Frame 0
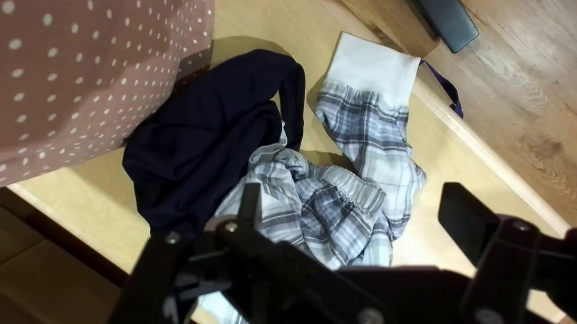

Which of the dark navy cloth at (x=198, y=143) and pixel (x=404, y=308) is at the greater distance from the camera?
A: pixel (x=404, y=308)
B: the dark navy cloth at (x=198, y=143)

B: the dark navy cloth at (x=198, y=143)

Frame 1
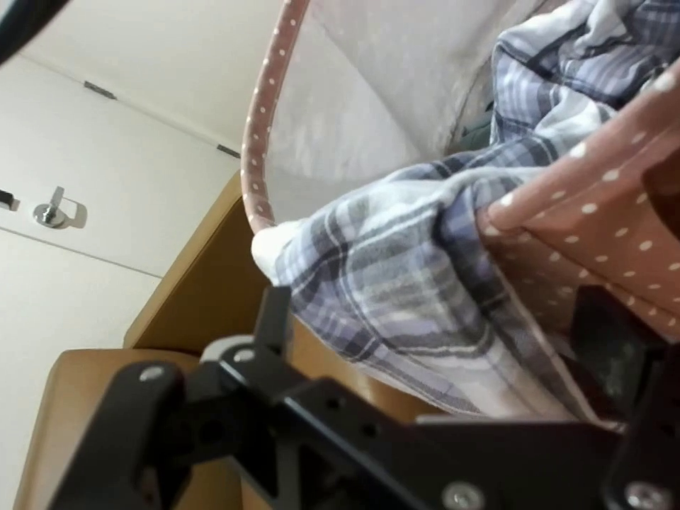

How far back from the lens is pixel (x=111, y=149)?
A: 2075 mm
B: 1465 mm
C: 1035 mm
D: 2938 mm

A: 2075 mm

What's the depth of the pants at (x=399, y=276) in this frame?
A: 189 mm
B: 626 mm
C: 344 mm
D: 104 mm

A: 189 mm

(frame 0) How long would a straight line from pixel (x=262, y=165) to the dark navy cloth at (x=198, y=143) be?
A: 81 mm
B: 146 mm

A: 81 mm

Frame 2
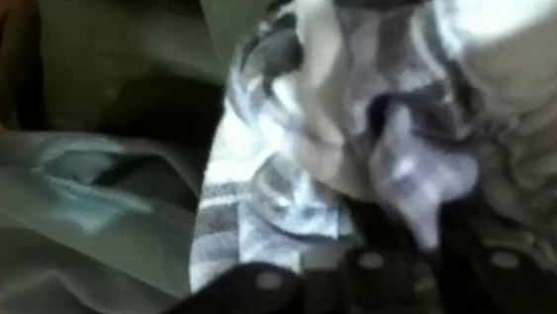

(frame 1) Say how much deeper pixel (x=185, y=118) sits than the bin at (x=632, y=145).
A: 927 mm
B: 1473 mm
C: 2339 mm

C: 2339 mm

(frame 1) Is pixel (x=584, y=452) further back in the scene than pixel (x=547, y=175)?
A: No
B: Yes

A: No

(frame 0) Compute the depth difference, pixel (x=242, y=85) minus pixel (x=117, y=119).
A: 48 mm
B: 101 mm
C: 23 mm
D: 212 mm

B: 101 mm

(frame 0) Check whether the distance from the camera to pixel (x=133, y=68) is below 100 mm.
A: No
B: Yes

A: No

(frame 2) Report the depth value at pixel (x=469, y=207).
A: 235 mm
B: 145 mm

B: 145 mm

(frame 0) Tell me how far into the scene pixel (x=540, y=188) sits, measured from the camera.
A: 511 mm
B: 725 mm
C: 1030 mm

C: 1030 mm

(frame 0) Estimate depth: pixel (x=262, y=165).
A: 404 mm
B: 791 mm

A: 404 mm

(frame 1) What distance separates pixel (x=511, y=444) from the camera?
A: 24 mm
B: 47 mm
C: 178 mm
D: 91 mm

D: 91 mm

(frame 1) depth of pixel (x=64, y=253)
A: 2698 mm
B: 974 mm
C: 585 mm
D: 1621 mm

D: 1621 mm

